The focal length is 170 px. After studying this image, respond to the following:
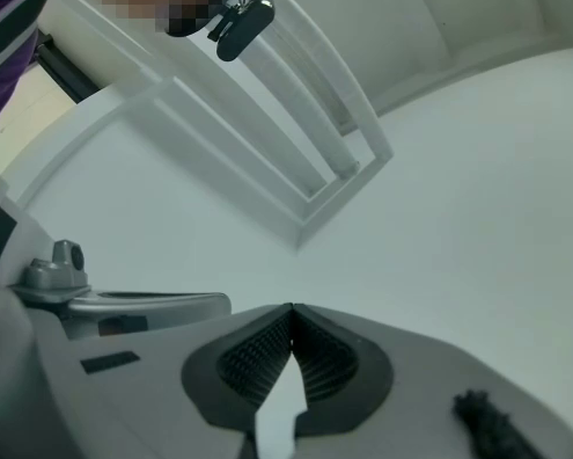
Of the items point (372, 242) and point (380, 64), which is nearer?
point (372, 242)

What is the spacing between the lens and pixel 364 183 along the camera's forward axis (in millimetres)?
778

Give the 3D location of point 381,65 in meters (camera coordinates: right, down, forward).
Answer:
(1.013, -1.745, 1.264)

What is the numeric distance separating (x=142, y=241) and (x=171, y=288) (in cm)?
15.8

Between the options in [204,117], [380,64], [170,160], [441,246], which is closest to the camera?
[441,246]

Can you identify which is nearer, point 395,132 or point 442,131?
point 442,131

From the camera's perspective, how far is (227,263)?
1.998 ft

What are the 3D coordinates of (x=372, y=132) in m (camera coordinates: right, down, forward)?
(0.393, -0.441, 0.679)

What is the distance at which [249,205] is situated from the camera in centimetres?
73.5

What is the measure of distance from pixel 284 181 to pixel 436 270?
31.43 inches

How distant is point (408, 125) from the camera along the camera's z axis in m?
0.765

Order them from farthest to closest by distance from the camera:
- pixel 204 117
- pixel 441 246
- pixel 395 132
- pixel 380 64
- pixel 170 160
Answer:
pixel 380 64 > pixel 395 132 > pixel 204 117 > pixel 170 160 > pixel 441 246

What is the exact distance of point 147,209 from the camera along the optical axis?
451 mm

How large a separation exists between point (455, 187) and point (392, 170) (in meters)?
0.295

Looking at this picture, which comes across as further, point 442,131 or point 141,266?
point 442,131

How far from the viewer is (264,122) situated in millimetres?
775

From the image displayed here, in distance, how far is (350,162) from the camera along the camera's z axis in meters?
0.838

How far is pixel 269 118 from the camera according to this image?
0.758 meters

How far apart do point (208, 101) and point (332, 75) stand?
0.573 metres

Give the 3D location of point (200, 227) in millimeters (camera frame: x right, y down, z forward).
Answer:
(-293, -3, 567)

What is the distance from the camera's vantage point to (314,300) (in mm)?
619

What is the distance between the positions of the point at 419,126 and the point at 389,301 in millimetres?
889

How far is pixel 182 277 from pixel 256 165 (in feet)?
1.945
